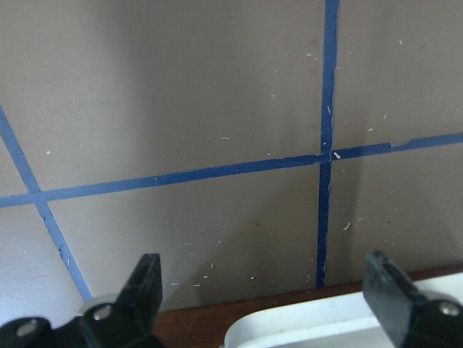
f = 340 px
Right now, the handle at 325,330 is 83 mm from the gripper tips.
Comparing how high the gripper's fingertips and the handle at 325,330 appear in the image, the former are higher.
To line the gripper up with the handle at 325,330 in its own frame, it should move 41 mm right and 64 mm down.
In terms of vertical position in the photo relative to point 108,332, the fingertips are further up.
